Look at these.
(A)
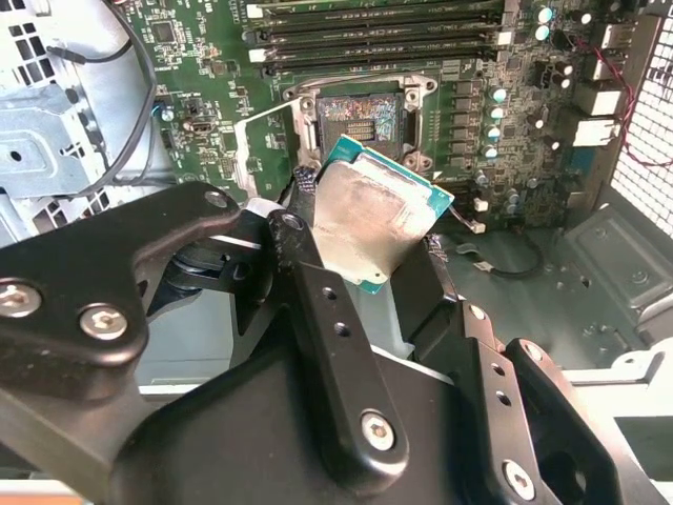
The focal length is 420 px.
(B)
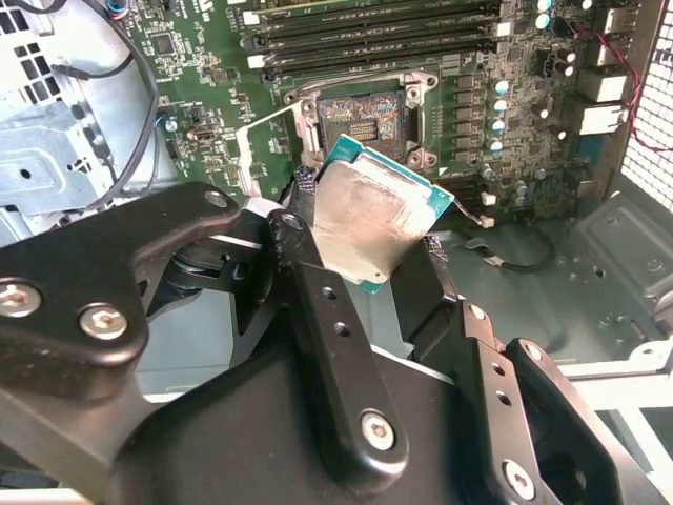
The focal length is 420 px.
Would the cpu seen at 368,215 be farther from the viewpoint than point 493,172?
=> no
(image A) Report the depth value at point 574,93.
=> Estimated at 0.272 metres.
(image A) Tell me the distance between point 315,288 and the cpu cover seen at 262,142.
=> 0.238 metres or so.
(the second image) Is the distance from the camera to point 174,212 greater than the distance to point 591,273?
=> no
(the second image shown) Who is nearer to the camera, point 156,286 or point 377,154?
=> Point 156,286 is closest.
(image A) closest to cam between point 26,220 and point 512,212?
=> That would be point 26,220.
